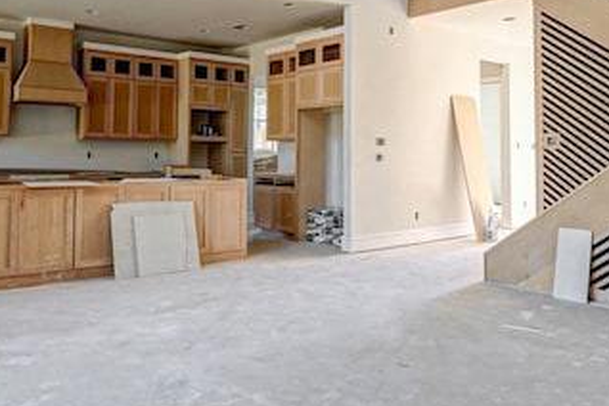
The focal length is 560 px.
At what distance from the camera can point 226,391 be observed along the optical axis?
298 cm

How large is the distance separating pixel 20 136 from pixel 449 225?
6.49 metres

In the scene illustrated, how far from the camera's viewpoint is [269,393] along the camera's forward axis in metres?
2.97

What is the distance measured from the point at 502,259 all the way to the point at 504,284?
23 cm

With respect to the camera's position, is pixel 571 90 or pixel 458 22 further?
pixel 458 22

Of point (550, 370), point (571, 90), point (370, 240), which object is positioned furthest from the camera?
point (370, 240)

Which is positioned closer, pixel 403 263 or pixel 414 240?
pixel 403 263

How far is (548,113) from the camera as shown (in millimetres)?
6187

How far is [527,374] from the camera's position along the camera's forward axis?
10.9 feet

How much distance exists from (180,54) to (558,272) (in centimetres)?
665

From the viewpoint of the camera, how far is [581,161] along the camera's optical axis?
19.6 ft

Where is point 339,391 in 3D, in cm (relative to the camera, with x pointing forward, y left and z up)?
(302, -18, -95)

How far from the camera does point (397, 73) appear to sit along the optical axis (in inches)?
294

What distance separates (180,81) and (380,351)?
22.2ft

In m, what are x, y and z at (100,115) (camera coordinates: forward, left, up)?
(8.49, 3.19, 1.38)

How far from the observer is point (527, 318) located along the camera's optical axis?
4440 mm

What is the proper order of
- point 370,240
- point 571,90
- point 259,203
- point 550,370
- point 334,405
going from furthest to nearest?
point 259,203 > point 370,240 > point 571,90 > point 550,370 > point 334,405

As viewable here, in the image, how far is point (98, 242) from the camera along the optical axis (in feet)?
18.2

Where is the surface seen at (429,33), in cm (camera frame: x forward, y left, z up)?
(784, -179, 245)

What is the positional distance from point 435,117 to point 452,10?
1542 mm

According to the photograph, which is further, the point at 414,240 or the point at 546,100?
the point at 414,240

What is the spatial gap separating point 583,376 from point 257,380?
1811mm

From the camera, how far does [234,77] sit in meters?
9.58
